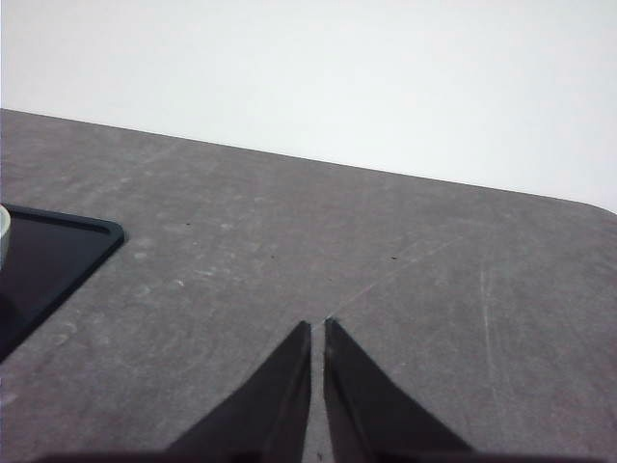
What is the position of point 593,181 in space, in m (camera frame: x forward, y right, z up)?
(0.716, 0.452, 0.079)

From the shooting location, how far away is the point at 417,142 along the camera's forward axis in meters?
0.709

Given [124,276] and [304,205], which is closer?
[124,276]

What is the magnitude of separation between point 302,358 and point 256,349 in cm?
23.3

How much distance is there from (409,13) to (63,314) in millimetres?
577

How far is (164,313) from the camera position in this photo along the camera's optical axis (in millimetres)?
343

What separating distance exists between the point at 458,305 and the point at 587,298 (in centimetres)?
15.7

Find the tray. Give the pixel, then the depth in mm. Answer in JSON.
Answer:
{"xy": [67, 245], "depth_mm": 399}

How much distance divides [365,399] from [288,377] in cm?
1.7

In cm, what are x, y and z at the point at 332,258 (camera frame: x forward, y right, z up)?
(45.5, 1.6, -3.0)

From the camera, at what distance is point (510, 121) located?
0.683m

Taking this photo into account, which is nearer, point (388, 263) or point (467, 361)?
point (467, 361)

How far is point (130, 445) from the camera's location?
9.54 inches

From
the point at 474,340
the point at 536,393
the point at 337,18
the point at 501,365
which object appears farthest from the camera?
the point at 337,18

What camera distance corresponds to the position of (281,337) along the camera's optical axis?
338mm

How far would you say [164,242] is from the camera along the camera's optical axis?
1.432 feet

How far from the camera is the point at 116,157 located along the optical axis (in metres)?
0.621

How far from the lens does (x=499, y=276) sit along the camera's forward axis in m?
0.475
